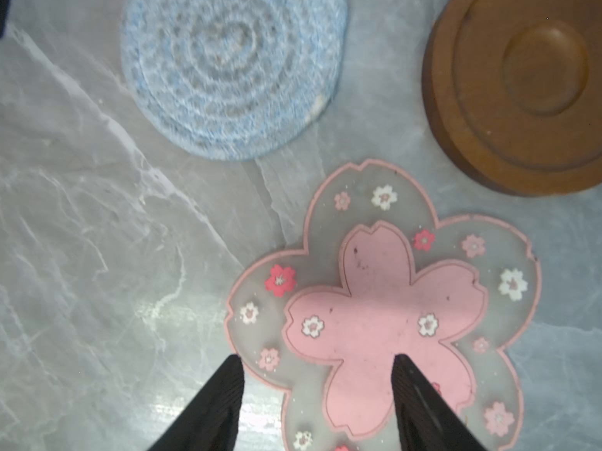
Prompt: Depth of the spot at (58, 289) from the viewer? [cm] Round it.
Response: 14cm

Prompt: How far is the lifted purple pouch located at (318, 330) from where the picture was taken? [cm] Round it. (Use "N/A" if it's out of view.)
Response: N/A

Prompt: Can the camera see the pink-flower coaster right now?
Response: yes

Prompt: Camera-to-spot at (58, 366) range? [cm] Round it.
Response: 14cm

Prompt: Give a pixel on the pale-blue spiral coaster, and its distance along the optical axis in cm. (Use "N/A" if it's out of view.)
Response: (231, 71), 13cm

